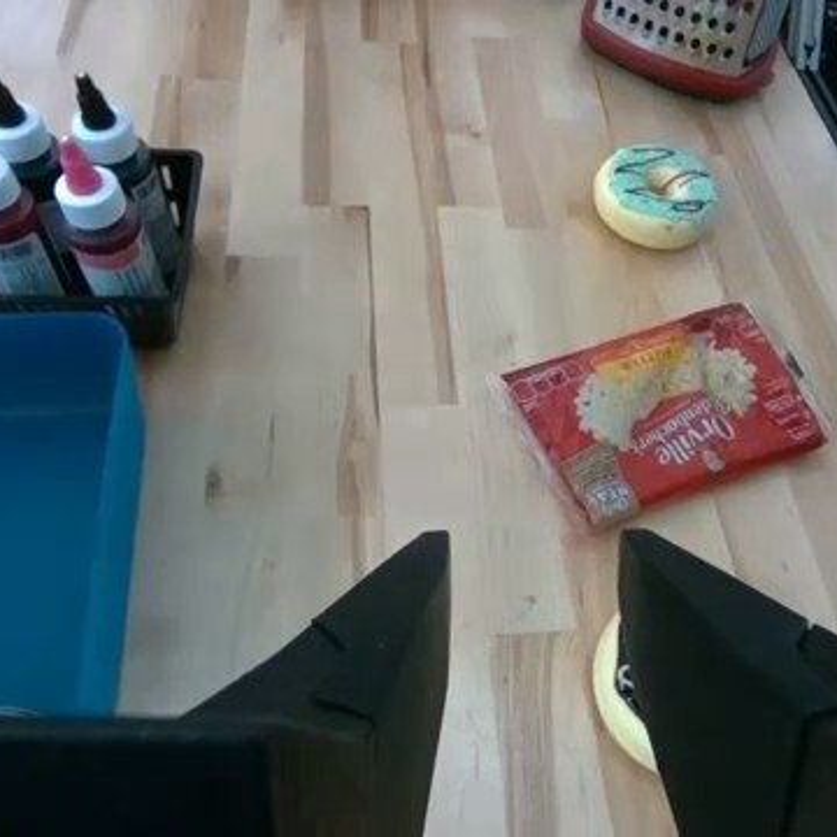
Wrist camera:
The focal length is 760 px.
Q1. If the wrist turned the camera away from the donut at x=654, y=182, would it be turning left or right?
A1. left

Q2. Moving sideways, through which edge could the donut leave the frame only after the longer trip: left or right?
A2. left

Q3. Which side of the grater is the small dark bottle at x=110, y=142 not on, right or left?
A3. right

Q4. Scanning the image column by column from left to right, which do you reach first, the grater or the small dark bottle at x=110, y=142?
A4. the small dark bottle

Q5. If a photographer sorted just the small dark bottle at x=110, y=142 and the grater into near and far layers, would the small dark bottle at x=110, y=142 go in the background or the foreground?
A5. the foreground

